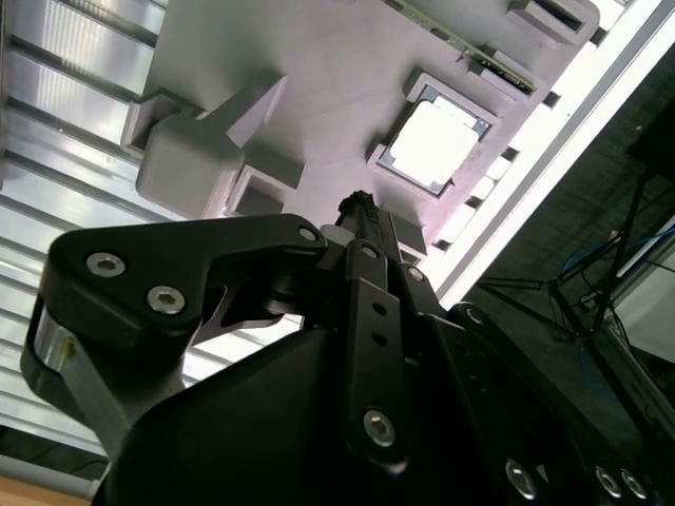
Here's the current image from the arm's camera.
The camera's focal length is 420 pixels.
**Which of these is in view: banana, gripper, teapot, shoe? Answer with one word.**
Gripper

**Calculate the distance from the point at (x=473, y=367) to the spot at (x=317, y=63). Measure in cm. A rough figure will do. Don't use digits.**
Twenty-one centimetres

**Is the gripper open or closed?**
The gripper looks closed, with its fingertips together.

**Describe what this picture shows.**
A black robot gripper reaches over a grey plate with raised holders, one of them holding a square part with a bright white top, beside a ribbed shiny surface and a dark floor.

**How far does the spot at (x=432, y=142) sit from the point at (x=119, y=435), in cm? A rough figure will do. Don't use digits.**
Twenty-three centimetres

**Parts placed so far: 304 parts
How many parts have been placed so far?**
So far, 304 parts have been placed.

